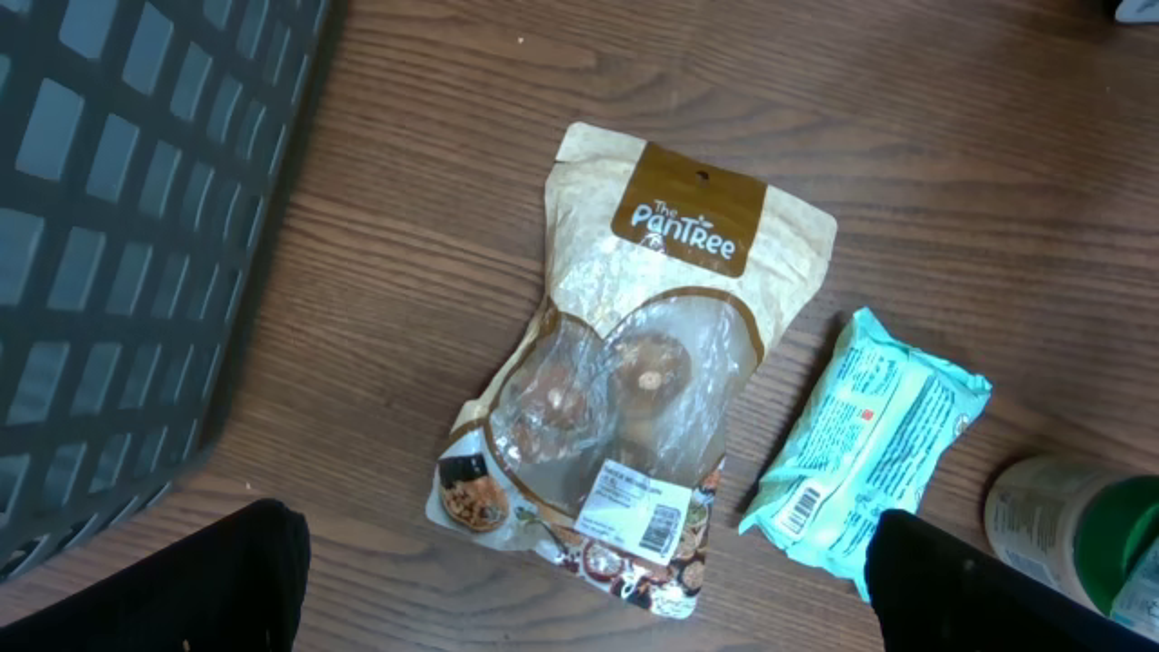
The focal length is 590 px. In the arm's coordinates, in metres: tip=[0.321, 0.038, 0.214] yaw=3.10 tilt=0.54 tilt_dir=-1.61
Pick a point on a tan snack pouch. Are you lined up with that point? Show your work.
Tan snack pouch: pixel (576, 469)
Spot straight below the gripper: (579, 429)
Error right in the picture ≈ -0.001 m
Error up in the picture ≈ -0.019 m
Picture right, in the arm's axes = (cos(yaw), sin(yaw)) = (cos(3.10), sin(3.10)) = (-0.999, 0.042)
Picture up, in the arm's axes = (-sin(yaw), cos(yaw)) = (-0.042, -0.999)
Move = error right × picture right + error up × picture up = -0.001 × (-0.999, 0.042) + (-0.019) × (-0.042, -0.999) = (0.002, 0.019) m
New position = tip + move = (0.321, 0.038) + (0.002, 0.019) = (0.323, 0.057) m
Length of the move = √(0.002² + 0.019²) = 0.019 m
Lined up (within 0.02 m)? 0.019 < 0.02, so yes
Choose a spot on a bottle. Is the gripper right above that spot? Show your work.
Bottle: pixel (1072, 509)
Spot straight below the gripper: (579, 429)
Error right in the picture ≈ 0.217 m
Error up in the picture ≈ -0.030 m
Picture right, in the arm's axes = (cos(yaw), sin(yaw)) = (cos(3.10), sin(3.10)) = (-0.999, 0.042)
Picture up, in the arm's axes = (-sin(yaw), cos(yaw)) = (-0.042, -0.999)
Move = error right × picture right + error up × picture up = 0.217 × (-0.999, 0.042) + (-0.030) × (-0.042, -0.999) = (-0.216, 0.039) m
New position = tip + move = (0.321, 0.038) + (-0.216, 0.039) = (0.105, 0.077) m
Length of the move = √((-0.216)² + 0.039²) = 0.219 m
Lined up (within 0.02 m)? 0.219 ≥ 0.02, so no
